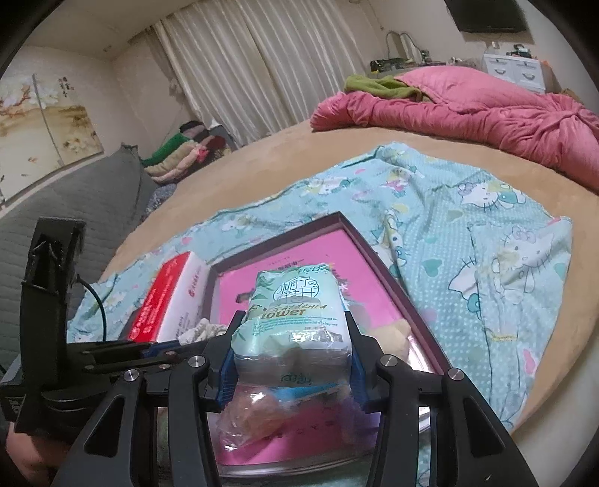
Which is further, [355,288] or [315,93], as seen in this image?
[315,93]

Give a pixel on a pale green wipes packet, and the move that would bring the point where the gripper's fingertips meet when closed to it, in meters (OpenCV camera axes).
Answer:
[296,318], offset (-0.001, -0.010, -0.034)

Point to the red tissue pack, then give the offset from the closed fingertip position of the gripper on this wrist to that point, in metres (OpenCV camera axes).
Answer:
[169, 300], offset (-0.151, 0.015, 0.113)

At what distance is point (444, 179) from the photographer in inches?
12.91

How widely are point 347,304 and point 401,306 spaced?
0.198 feet

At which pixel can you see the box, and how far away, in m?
[375, 259], 0.249 m

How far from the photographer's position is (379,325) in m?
0.209

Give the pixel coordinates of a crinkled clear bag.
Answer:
(251, 412)

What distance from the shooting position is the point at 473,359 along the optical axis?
13.9cm

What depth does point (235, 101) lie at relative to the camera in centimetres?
219.3

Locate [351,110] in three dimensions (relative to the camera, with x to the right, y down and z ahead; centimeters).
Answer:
(23.0, -59.7, 79.0)

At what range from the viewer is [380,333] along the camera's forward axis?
0.533 ft

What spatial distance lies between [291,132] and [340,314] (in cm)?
146.5

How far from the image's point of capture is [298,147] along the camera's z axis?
0.895 meters

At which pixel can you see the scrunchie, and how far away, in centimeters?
[200, 330], 18.2 centimeters

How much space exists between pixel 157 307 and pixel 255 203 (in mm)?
401

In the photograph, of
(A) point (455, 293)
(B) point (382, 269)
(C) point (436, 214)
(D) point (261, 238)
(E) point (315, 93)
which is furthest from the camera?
(E) point (315, 93)

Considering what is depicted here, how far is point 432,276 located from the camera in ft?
0.716

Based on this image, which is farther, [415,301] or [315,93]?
[315,93]

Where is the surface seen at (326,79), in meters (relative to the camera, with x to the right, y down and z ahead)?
(0.389, -2.201, 2.252)

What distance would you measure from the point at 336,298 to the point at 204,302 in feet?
0.785

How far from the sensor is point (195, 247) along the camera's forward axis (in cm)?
53.8
